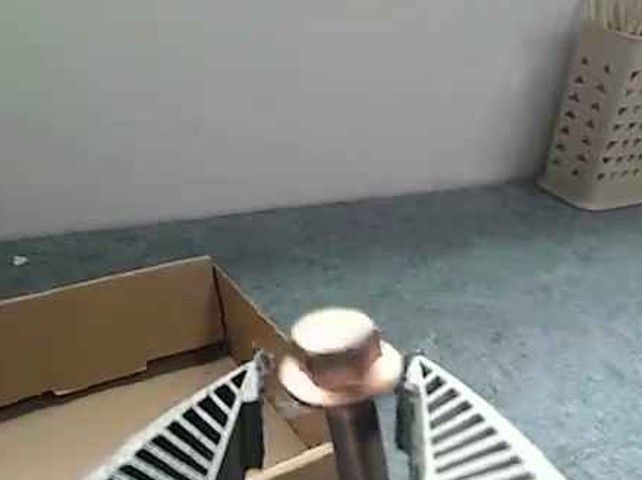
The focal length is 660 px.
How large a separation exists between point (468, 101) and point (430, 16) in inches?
3.73

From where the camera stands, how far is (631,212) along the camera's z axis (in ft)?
2.169

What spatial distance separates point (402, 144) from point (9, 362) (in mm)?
390

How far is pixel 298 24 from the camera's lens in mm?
500

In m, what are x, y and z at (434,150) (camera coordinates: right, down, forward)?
(0.105, -0.083, 0.622)

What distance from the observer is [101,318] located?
340mm

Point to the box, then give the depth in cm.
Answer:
[63,337], 33.0 cm

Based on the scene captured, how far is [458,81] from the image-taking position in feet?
1.958

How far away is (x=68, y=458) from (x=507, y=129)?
1.660 ft

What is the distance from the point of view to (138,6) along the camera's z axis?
0.442 meters

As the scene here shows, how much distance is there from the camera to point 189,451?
10.4cm

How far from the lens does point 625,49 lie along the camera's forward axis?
0.585m

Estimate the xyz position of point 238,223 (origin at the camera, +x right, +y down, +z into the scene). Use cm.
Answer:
(-6.7, -1.4, 53.3)

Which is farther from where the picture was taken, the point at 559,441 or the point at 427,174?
the point at 427,174

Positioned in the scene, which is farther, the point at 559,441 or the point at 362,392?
the point at 559,441

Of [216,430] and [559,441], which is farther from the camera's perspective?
[559,441]

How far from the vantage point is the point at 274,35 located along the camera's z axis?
496 mm

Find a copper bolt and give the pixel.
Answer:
(343, 410)

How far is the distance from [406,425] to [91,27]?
15.80 inches

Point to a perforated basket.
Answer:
(636,104)
